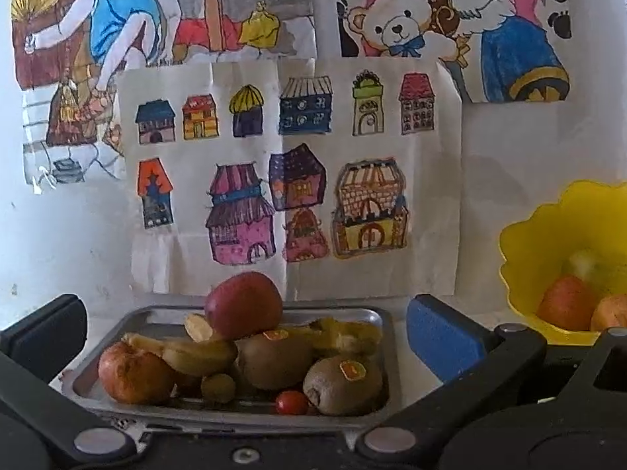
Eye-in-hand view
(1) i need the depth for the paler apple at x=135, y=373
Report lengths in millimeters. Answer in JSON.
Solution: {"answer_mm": 390}
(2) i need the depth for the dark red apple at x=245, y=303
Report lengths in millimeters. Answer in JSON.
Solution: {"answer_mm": 438}
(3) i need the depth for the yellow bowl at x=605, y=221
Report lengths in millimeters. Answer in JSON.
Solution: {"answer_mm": 429}
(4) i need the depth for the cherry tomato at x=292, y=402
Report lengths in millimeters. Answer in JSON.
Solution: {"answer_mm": 372}
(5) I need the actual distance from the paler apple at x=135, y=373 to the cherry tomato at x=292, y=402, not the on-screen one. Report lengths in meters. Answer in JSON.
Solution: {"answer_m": 0.133}
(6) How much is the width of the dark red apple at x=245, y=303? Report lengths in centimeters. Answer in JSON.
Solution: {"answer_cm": 7.2}
